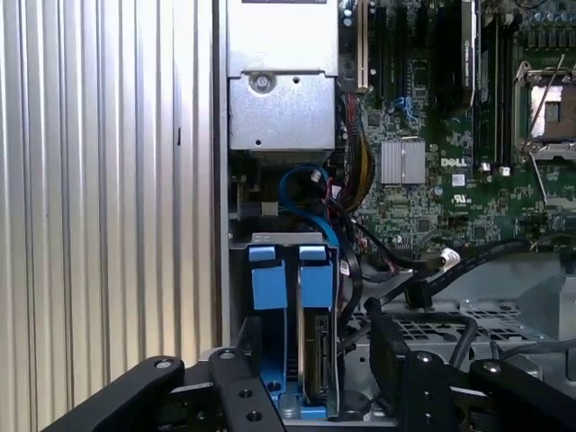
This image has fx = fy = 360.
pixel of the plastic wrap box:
Can't see any plastic wrap box
the point at (261, 50)-the point at (465, 240) closer to camera:
The point at (261, 50)
